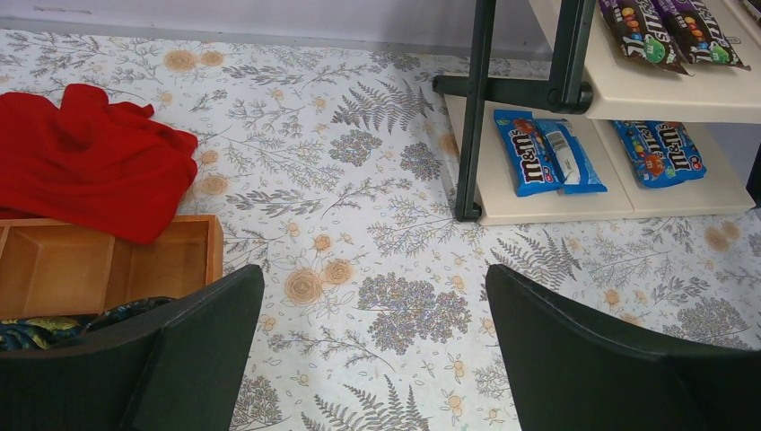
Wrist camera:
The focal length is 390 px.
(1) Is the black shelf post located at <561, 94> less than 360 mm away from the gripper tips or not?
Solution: Yep
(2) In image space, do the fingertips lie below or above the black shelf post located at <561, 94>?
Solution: The fingertips appear below the black shelf post located at <561, 94> in the frame.
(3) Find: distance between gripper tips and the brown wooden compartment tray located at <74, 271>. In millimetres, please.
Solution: It measures 374 mm.
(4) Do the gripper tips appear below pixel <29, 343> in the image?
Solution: Nope.
